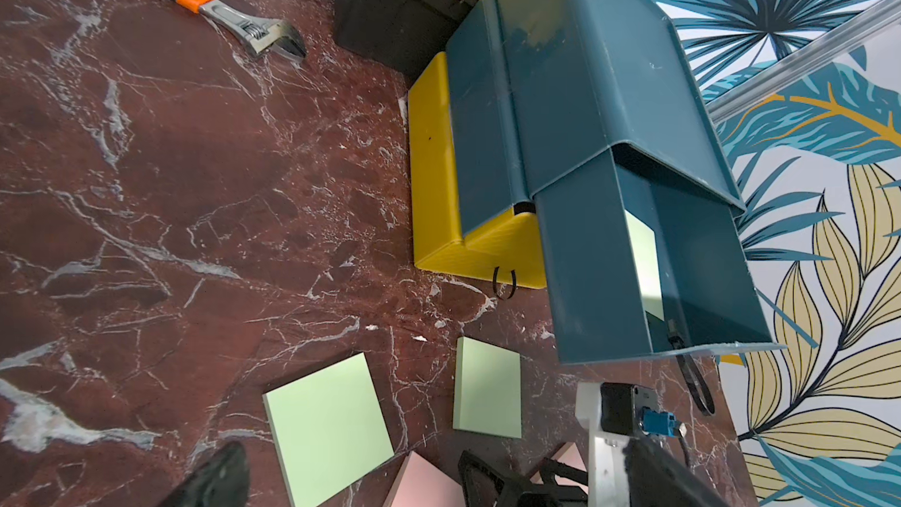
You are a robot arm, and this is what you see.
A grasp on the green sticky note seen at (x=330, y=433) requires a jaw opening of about 78 millimetres.
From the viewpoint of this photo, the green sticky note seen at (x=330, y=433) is 280 millimetres away.
